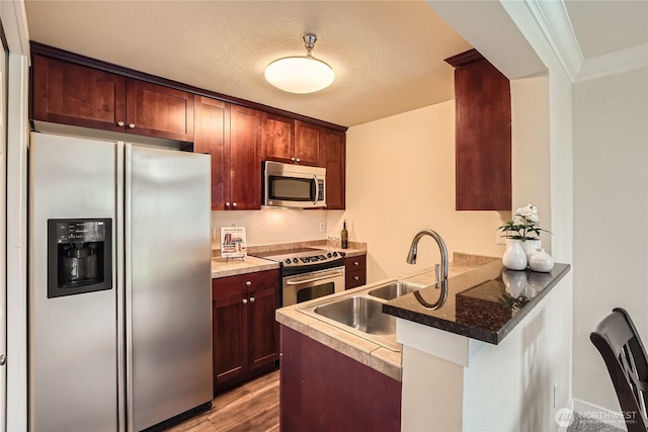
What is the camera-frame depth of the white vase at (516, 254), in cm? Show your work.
Edges: (514, 239), (514, 270)
Physical span across the line of sight ≈ 15.1 cm
Span in pixels = 270 - 239 = 31 px
Focal length ≈ 310 px
Distance = focal length · physical span / span in pixels = 310 · 15.1 / 31 = 151.0 cm
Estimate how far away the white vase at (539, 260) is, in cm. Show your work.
Edges: (528, 260), (553, 260)
Physical span across the line of sight ≈ 11.6 cm
Span in pixels = 553 - 528 = 25 px
Distance = focal length · physical span / span in pixels = 310 · 11.6 / 25 = 143.8 cm
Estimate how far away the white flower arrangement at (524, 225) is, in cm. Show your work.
Edges: (497, 230), (538, 214)
Physical span across the line of sight ≈ 21.4 cm
Span in pixels = √((538 - 497)² + (230 - 214)²) = 44 px
Distance = focal length · physical span / span in pixels = 310 · 21.4 / 44 = 150.8 cm
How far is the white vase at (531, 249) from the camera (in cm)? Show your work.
Edges: (527, 238), (527, 260)
Physical span across the line of sight ≈ 10.3 cm
Span in pixels = 260 - 238 = 22 px
Distance = focal length · physical span / span in pixels = 310 · 10.3 / 22 = 145.1 cm
